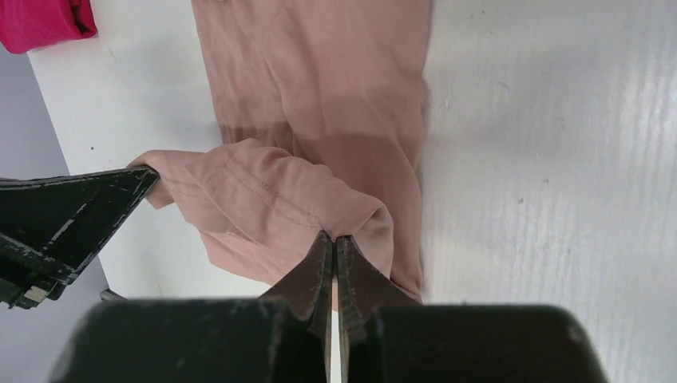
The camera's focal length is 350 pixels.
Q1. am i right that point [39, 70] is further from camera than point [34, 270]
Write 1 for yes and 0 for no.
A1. 1

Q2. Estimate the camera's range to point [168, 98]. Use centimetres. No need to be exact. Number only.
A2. 35

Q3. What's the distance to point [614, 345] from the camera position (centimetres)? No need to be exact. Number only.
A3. 18

